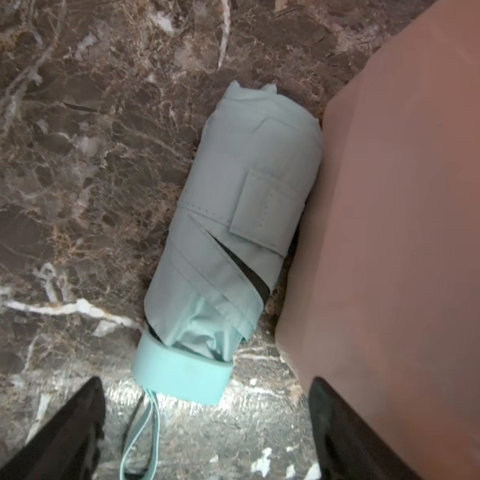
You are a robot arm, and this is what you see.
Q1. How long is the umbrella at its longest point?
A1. 198 mm.

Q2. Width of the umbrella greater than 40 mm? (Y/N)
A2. Y

